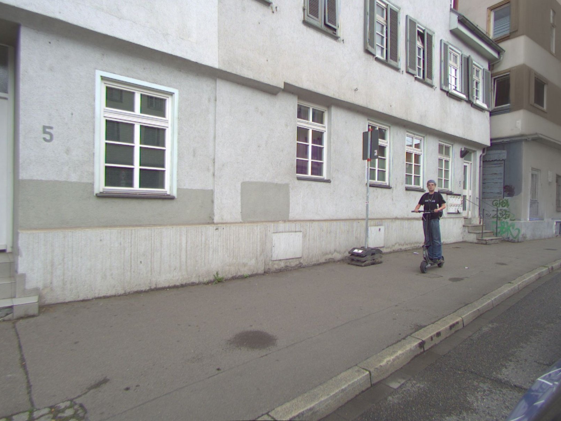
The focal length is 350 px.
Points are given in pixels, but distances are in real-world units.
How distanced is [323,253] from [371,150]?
2492 mm

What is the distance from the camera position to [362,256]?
7.71 meters

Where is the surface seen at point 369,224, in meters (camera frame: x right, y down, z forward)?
(2.24, 0.33, 8.90)

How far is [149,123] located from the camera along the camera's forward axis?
5338 mm

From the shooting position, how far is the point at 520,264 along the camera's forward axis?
8.35m

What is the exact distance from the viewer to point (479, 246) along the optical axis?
1148cm

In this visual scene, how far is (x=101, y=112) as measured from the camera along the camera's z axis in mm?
4884

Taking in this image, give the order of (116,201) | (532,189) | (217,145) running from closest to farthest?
(116,201) < (217,145) < (532,189)

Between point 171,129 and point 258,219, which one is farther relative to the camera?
point 258,219

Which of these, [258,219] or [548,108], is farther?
[548,108]

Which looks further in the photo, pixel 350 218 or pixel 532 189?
pixel 532 189

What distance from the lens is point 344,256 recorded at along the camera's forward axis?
27.0ft

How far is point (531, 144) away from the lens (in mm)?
13644

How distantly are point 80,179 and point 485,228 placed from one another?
13465 millimetres

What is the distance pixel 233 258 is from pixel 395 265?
3.72 meters

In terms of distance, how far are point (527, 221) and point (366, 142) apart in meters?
9.40

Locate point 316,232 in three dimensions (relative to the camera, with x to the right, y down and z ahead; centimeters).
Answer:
(77, 46, 756)

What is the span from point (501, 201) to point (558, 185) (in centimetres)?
329

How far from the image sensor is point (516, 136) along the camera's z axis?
13605mm

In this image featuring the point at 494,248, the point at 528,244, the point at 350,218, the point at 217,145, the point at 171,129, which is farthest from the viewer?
the point at 528,244

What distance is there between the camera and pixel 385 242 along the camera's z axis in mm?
9356

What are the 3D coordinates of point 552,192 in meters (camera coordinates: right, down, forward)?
(11.14, -0.72, 14.67)

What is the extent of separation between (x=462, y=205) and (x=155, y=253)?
441 inches
